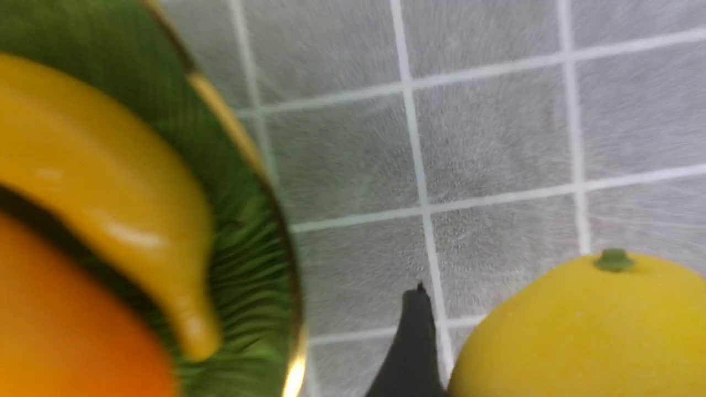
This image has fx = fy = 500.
Prompt: What's the range from the camera to pixel (83, 366)? I need it in centimetres.
Response: About 13.4 centimetres.

Prompt: What's the range from the camera to pixel (450, 185)? I need it in centimetres.
Response: About 16.6 centimetres.

Prompt: What's the range from the camera to pixel (615, 105)? I need it in centimetres.
Response: About 15.7 centimetres.

Prompt: What's the range from the camera to pixel (47, 226)? I need it in centimetres.
Response: About 14.7 centimetres.

Prompt: What's the range from the camera to pixel (383, 251)? I need it in centimetres.
Response: About 17.2 centimetres.

Prompt: What's the range from the camera to pixel (217, 272)? I need it in centimetres.
Response: About 16.3 centimetres.

Prompt: what is distance of pixel (562, 107) to the camera
I need it in centimetres.
Response: About 15.8 centimetres.

Prompt: How far apart, point to point, are pixel (615, 105) and pixel (83, 366)? I need it in centimetres.
Response: About 17.2 centimetres.

